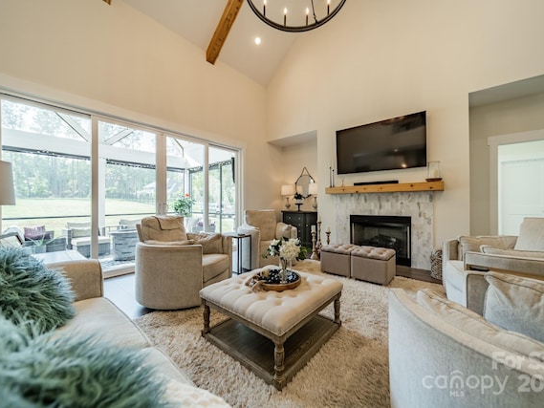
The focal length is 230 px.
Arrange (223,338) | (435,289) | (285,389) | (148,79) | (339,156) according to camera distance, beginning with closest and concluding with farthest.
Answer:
(285,389) < (223,338) < (435,289) < (148,79) < (339,156)

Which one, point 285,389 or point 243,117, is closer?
point 285,389

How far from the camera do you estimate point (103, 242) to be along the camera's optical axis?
3.38 m

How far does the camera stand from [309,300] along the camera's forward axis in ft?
4.93

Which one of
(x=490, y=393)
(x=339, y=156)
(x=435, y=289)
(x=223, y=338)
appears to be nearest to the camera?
(x=490, y=393)

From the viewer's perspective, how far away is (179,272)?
2.21 m

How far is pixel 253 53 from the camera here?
469 centimetres

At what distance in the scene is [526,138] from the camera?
9.99 ft

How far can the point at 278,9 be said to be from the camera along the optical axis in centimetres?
408

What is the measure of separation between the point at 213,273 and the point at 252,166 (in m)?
3.16

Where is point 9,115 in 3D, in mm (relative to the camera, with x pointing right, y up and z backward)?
(-2923, 996, -2724)

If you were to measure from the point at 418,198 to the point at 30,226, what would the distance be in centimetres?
525

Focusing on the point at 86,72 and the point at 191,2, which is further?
the point at 191,2

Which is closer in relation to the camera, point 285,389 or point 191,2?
point 285,389

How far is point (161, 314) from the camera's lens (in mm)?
2170

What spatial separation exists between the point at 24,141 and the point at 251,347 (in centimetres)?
344

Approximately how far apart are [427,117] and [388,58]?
1228mm

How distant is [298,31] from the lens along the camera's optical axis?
2419mm

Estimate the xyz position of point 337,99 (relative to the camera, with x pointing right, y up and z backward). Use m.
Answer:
(1.30, 2.02, -4.30)

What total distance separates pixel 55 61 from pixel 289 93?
377cm

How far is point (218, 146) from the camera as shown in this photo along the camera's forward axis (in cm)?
472

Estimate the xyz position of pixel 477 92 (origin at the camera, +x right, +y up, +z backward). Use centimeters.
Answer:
(291, 158, -301)

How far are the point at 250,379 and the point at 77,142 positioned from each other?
3510mm
